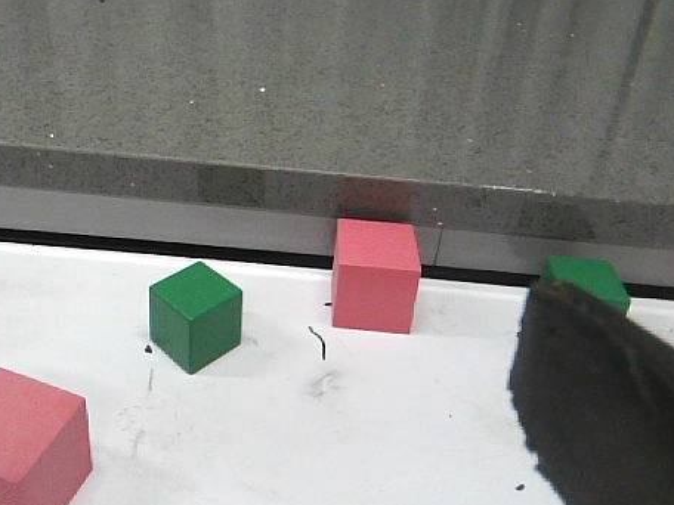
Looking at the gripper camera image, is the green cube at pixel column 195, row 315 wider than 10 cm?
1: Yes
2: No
2
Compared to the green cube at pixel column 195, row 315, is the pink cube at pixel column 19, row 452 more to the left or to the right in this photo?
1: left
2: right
1
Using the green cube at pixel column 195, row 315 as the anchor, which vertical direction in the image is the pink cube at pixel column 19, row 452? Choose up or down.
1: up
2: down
2
